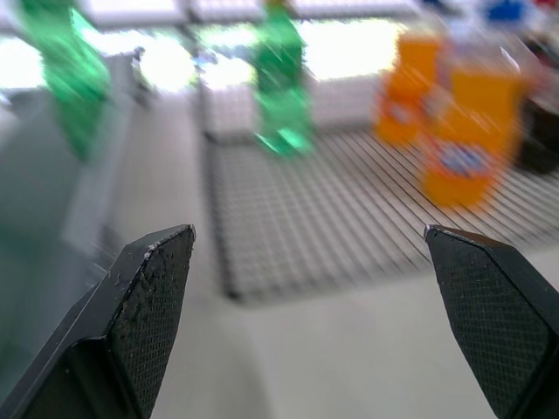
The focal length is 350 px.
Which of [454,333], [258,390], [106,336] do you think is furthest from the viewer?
[258,390]

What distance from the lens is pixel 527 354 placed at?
62mm

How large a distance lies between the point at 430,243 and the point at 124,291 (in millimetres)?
82

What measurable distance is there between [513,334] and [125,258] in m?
0.079

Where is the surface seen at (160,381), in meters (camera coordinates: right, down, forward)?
(-0.026, 0.037, 0.074)

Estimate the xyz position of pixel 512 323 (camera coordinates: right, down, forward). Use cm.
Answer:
(4.5, 2.2, 6.5)

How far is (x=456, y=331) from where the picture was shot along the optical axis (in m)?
0.086

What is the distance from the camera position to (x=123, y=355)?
0.060 metres

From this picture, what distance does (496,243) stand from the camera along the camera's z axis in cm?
7.7

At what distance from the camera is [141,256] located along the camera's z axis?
7.2cm

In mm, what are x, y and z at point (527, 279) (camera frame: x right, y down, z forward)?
(48, 13, 66)

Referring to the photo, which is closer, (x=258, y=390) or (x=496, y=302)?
(x=496, y=302)

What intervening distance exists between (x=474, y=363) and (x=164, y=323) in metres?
0.071

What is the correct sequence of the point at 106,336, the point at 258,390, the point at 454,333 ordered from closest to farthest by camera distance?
the point at 106,336, the point at 454,333, the point at 258,390

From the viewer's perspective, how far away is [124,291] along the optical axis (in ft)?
0.207

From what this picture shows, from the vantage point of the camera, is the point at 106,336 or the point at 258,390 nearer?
the point at 106,336

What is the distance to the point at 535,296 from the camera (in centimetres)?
6.2

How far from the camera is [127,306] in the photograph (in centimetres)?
6.2

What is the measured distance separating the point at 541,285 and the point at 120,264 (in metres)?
0.082

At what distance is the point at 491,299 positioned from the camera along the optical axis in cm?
7.2

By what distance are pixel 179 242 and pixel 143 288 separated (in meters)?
0.024

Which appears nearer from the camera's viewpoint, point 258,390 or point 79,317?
point 79,317
